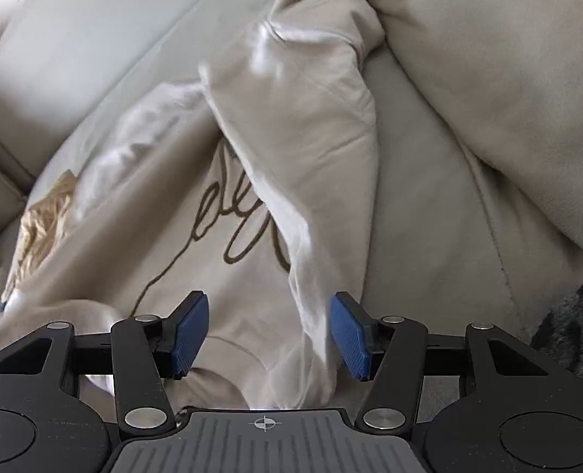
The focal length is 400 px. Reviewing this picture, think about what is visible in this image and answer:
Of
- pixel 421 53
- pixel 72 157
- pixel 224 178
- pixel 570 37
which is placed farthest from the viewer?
pixel 72 157

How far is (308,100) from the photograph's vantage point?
197 mm

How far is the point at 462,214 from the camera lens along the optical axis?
0.532 ft

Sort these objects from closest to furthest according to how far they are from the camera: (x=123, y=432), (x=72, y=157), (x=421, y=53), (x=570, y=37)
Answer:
1. (x=123, y=432)
2. (x=570, y=37)
3. (x=421, y=53)
4. (x=72, y=157)

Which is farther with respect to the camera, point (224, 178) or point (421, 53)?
point (224, 178)

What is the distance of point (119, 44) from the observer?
1.937ft

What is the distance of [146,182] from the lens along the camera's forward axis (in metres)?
0.283

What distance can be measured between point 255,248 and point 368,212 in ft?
0.233

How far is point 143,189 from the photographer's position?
28.3 cm

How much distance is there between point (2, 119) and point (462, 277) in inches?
38.44

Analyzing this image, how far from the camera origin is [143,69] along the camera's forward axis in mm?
526

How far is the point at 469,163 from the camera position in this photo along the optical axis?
0.569 ft

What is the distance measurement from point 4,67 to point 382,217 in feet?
2.831

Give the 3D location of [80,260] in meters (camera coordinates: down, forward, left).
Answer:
(0.020, 0.275, 0.159)

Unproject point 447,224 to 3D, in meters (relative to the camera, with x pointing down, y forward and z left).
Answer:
(-0.005, 0.164, -0.067)

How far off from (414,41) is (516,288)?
15.8 cm

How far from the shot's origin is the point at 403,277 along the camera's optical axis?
16.6cm

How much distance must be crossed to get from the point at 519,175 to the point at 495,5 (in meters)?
0.094

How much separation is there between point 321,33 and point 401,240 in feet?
0.466

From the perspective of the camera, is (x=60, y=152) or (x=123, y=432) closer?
(x=123, y=432)

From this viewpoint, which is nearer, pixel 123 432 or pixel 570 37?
pixel 123 432

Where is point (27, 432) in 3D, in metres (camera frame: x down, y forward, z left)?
(0.032, 0.048, 0.041)

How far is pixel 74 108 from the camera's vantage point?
2.258 feet
